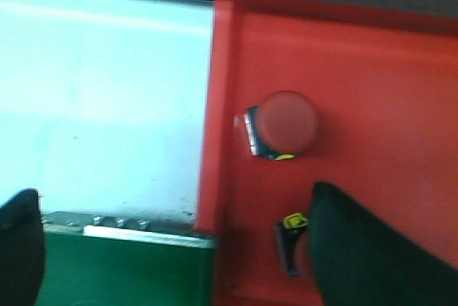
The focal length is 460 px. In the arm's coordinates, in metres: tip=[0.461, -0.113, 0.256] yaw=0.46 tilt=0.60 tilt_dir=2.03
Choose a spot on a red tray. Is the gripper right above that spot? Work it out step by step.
Red tray: at (390, 79)
Spot straight below the gripper: (183, 212)
Error right in the image ≈ 0.159 m
Error up in the image ≈ 0.096 m
Image right, in the arm's axes = (cos(yaw), sin(yaw)) = (cos(0.46), sin(0.46)) = (0.896, 0.444)
Image up, in the arm's axes = (-sin(yaw), cos(yaw)) = (-0.444, 0.896)
Move = error right × image right + error up × image up = 0.159 × (0.896, 0.444) + 0.096 × (-0.444, 0.896) = (0.100, 0.157) m
Target = tip + move = (0.461, -0.113) + (0.100, 0.157) = (0.561, 0.044) m
Length of the move = √(0.100² + 0.157²) = 0.186 m
Lined up (within 0.02 m)? 0.186 ≥ 0.02, so no
